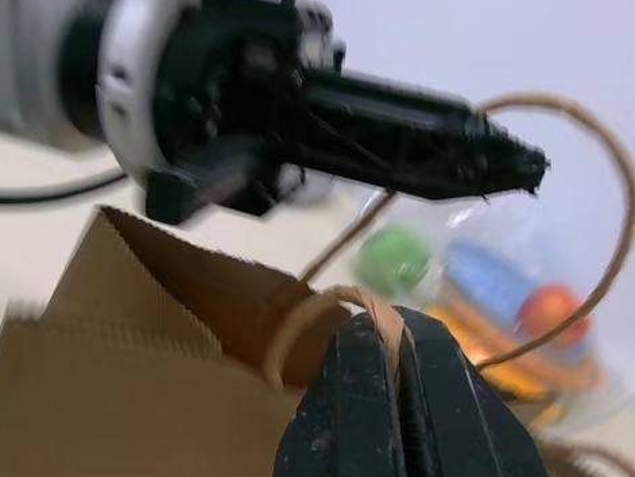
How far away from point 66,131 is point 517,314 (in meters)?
0.475

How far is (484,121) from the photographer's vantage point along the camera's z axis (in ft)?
0.474

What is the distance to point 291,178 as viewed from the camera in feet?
0.580

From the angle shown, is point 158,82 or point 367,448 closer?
point 367,448

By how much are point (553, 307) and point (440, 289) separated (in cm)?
11.3

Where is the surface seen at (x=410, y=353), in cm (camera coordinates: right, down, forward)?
(1.4, 1.7, 7.6)

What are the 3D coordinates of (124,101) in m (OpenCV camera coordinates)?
(-0.051, -0.036, 0.144)

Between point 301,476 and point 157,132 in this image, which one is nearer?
point 301,476

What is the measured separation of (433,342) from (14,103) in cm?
14.5

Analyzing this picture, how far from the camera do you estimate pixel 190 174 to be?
5.40 inches

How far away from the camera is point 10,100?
0.525ft

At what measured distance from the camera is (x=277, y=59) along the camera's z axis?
0.151m

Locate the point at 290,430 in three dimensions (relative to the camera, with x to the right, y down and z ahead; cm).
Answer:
(-0.3, 2.5, 6.8)

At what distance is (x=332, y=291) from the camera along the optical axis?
9.8cm

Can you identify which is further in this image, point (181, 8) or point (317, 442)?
point (181, 8)

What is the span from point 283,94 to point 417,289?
423 millimetres

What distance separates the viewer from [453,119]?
14.4 cm

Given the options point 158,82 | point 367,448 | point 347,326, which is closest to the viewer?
point 367,448

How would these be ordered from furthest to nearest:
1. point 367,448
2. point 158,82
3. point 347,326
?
1. point 158,82
2. point 347,326
3. point 367,448

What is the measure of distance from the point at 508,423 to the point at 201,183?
96mm

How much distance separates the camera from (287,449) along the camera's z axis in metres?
0.065

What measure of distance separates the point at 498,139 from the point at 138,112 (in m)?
0.096

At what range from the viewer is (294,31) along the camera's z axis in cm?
15.2
